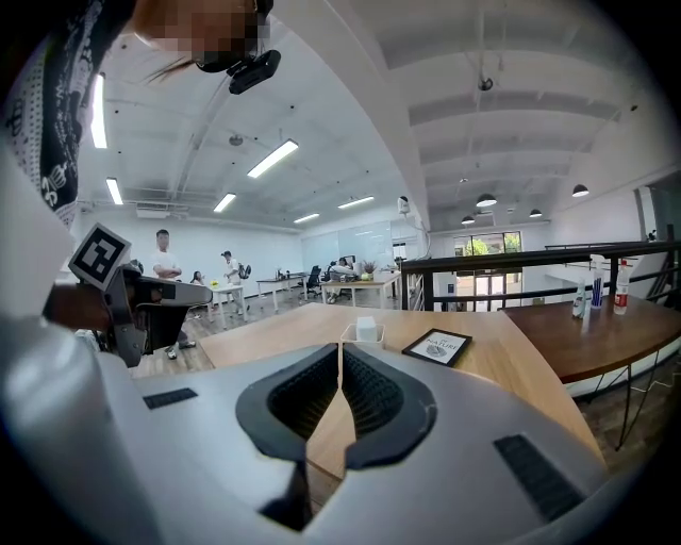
Question: What's the depth to the surface at (451, 154)?
Answer: 3.05 m

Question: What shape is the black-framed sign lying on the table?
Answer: Rectangular and flat

Question: Distance of the spot at (367, 325) from the lens?
Answer: 0.46 m

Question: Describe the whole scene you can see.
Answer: Your gripper's dark jaws are over a light wooden table with a small white container and a framed sign on it. To the right, bottles stand on a darker wooden table beside a black railing. Behind is a bright, white-walled open room with desks, ceiling lights and several people.

Question: Which object has the greater depth, the surface at (251, 178) or the surface at (210, 227)?
Answer: the surface at (210, 227)

Question: What is the Euclidean distance between the spot at (367, 325) and the surface at (234, 203)?
Answer: 6.36 m

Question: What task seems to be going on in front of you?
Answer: A gripper seems to be reaching over a wooden table to handle the small items on it.

